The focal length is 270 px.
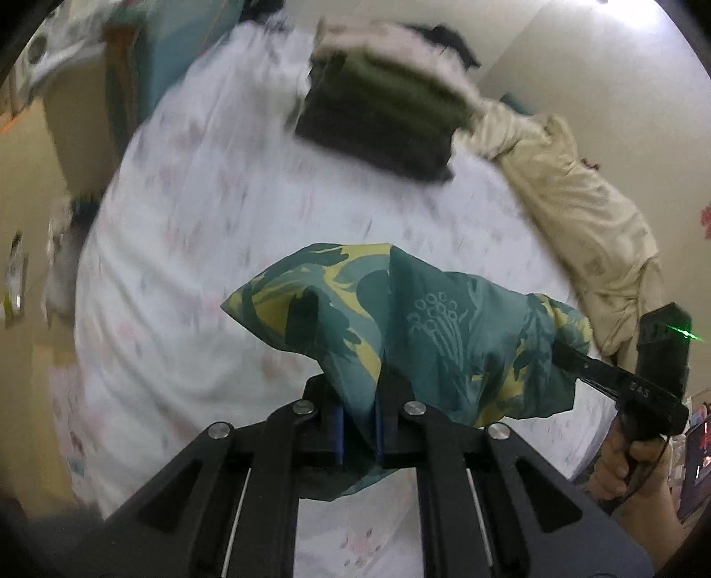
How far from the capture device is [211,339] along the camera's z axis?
0.219m

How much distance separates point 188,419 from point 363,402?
0.596 ft

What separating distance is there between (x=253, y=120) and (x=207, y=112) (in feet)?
0.263

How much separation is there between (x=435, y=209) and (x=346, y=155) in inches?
7.43

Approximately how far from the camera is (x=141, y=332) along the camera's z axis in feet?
0.603

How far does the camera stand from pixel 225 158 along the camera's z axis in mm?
321

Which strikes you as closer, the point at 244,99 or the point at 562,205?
the point at 244,99

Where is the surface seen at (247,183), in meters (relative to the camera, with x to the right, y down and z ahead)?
(-0.144, -0.133, 0.321)

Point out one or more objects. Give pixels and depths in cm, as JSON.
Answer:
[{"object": "teal-and-yellow pants", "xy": [427, 320], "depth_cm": 11.0}]

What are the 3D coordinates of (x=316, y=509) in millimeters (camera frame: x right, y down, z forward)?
(-37, 204, 185)

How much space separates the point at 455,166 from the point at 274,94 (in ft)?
1.463

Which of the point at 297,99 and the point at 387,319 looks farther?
the point at 297,99

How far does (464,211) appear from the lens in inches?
20.40

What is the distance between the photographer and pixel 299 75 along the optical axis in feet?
1.721

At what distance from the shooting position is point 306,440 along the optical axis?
0.068m

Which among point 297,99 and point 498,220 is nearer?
point 297,99

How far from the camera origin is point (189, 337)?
0.689 feet

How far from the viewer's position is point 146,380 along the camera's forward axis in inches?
6.59
